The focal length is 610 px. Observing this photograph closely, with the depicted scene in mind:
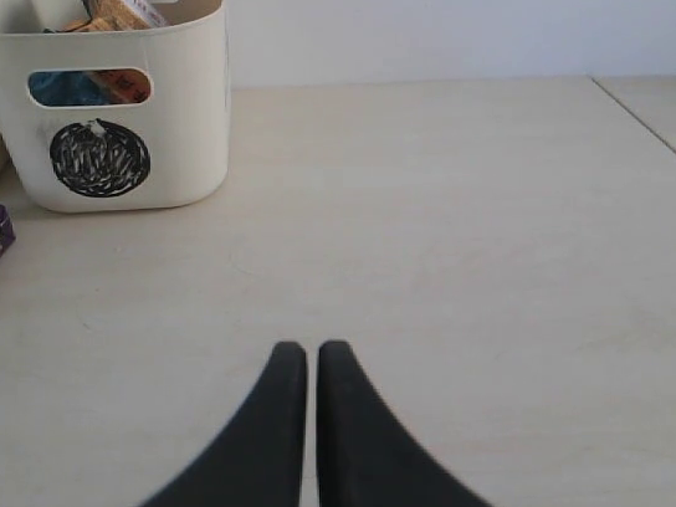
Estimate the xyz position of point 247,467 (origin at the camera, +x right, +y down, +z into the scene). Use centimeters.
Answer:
(-1.1, 2.6, 7.5)

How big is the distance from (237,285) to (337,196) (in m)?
0.13

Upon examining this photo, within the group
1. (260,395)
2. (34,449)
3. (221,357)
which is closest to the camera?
(260,395)

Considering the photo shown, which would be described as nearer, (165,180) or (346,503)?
(346,503)

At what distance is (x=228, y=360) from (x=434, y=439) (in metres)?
0.12

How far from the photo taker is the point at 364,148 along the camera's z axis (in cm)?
55.7

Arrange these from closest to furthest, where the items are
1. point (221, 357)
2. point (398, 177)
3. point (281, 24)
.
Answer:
point (221, 357) < point (398, 177) < point (281, 24)

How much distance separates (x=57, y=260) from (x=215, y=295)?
0.12 metres

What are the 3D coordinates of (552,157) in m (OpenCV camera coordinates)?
(0.189, -0.085, 0.544)

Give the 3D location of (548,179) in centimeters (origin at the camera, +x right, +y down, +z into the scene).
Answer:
(17.5, -6.2, 51.4)

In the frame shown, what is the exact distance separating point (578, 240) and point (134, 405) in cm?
31.8

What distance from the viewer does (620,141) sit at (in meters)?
0.57

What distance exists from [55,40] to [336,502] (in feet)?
1.25

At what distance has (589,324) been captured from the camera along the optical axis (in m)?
0.38

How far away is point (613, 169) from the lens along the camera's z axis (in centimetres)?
52.7

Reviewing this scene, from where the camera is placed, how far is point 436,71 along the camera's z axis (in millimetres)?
665

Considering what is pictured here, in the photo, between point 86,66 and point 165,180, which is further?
point 165,180

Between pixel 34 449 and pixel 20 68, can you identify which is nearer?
pixel 34 449

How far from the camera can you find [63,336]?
14.63 inches

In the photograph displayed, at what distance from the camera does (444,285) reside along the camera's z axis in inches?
16.15

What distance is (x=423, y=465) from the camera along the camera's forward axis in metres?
0.08

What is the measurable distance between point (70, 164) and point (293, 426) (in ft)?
1.33

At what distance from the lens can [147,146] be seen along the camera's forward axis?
0.43 metres
